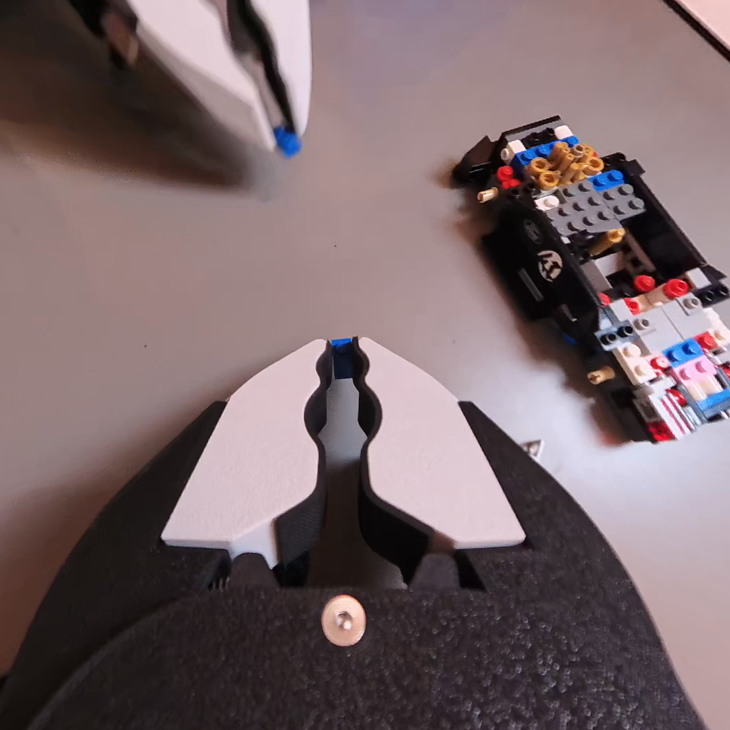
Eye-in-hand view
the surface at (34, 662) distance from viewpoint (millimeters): 46
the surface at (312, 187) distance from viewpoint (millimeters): 183
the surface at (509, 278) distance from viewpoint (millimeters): 177
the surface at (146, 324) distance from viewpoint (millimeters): 152
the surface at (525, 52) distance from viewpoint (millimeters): 228
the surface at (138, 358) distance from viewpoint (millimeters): 148
